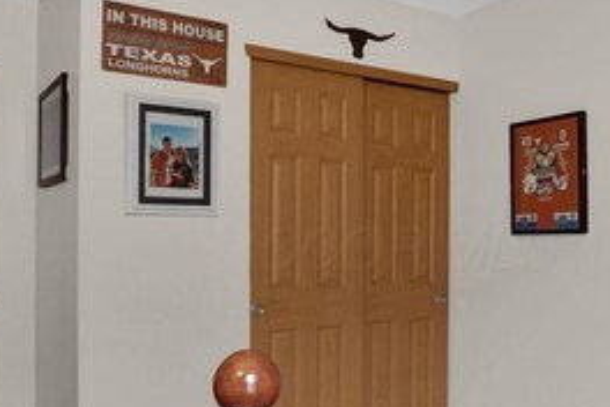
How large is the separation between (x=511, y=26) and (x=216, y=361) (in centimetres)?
222

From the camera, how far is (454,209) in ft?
13.3

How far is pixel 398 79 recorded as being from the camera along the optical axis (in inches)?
153

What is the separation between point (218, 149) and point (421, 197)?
125 cm

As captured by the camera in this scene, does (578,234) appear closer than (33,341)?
Yes

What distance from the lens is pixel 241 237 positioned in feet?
11.1

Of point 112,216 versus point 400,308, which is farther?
point 400,308

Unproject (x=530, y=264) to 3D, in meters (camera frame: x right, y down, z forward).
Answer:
(1.14, 0.31, 3.54)

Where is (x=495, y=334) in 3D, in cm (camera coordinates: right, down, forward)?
(101, 69, 373)

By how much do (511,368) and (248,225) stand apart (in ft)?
4.98

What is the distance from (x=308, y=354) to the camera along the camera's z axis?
3.59 m

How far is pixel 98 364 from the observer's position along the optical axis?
3040 mm

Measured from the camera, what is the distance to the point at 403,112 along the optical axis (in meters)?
3.97

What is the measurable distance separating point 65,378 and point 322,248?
4.20 ft

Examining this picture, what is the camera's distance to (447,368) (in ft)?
13.3

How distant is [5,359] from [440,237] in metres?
2.32

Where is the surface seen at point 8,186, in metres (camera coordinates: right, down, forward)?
(-1.44, -0.07, 3.89)

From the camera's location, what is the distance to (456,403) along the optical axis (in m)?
3.98

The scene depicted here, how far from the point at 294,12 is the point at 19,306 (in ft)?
6.54

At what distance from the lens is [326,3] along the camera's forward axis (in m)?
3.67

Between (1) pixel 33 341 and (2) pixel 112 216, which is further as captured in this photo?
(1) pixel 33 341
